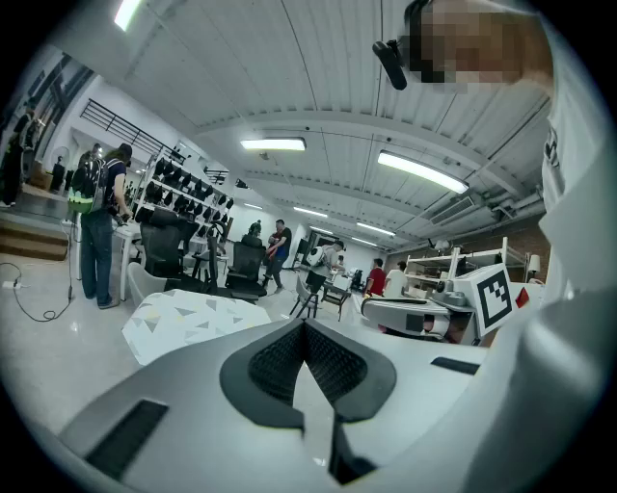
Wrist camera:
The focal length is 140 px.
viewer distance to the point at column 370, row 152 ... 1.91 meters.
viewer distance to the point at column 385, row 197 ... 3.00 meters.
viewer distance to the point at column 205, row 139 ... 2.37 meters.
